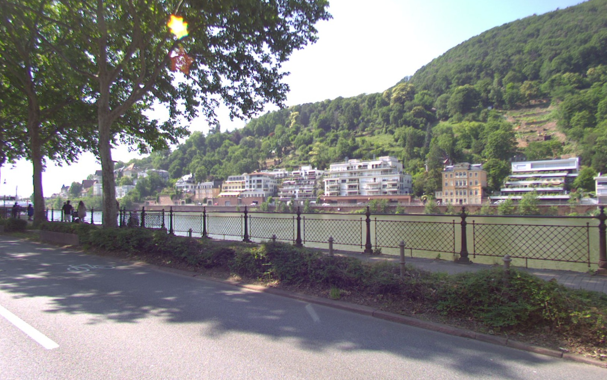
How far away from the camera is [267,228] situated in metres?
12.9

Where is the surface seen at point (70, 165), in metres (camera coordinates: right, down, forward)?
(-22.33, -2.33, 34.68)

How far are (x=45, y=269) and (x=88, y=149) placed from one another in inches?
1198

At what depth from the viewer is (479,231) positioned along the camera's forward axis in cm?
889

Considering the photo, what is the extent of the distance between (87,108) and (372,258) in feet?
69.7

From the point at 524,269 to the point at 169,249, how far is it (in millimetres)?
8056

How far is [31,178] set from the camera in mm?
22494

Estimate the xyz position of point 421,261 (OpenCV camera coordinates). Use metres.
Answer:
(2.86, 1.68, 9.35)

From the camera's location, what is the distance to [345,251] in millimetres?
11233

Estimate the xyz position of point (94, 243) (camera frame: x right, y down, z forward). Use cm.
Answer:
(-689, 170, 1196)

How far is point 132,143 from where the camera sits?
29.3 m

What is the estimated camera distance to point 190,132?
87.3 ft

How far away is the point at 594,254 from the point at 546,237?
0.80 metres

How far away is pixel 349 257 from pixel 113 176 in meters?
11.8

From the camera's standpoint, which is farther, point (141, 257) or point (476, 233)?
point (141, 257)

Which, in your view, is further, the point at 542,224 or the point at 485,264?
the point at 485,264

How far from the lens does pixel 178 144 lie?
2596cm

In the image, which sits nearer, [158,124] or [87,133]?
[158,124]

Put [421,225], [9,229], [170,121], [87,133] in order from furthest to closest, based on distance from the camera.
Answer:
[87,133] > [170,121] > [9,229] > [421,225]

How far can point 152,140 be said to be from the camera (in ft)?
89.9

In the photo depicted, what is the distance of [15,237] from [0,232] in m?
4.16

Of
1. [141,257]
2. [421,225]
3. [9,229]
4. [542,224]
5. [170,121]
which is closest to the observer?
[542,224]

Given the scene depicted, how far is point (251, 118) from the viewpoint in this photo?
20.1 metres
